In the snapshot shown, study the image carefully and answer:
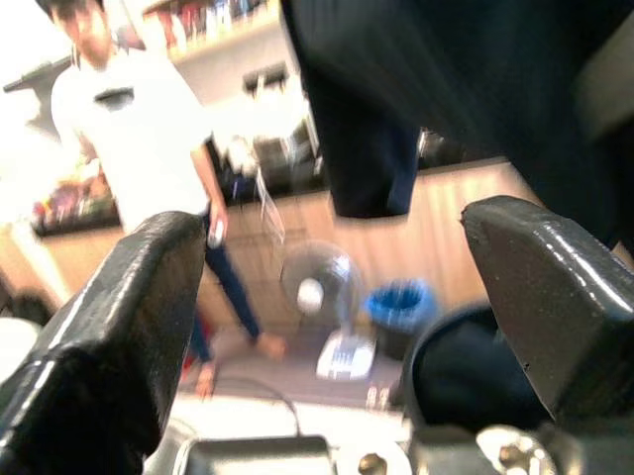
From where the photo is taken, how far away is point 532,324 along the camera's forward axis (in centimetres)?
7.7

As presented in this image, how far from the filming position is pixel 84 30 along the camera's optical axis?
3.443 feet

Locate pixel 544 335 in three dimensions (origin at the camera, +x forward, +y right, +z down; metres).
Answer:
(0.073, 0.042, 0.019)

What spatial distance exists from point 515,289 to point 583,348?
20mm

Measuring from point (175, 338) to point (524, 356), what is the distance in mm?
70

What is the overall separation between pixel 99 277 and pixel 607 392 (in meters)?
0.083

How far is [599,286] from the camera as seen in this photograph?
2.39 inches

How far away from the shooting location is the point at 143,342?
0.207ft

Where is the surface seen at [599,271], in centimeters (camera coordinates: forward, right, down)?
(6.3, 4.4, 0.6)

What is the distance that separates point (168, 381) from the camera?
73 millimetres

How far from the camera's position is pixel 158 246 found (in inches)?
2.86

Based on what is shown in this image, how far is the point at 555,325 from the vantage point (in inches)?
2.74

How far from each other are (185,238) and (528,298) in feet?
0.228

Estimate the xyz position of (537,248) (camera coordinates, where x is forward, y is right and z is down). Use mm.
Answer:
(72, 39, 3)

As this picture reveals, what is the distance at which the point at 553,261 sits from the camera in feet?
0.224

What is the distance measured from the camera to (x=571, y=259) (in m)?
0.066

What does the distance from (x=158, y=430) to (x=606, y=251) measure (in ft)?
0.270

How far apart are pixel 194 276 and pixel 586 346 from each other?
77 mm
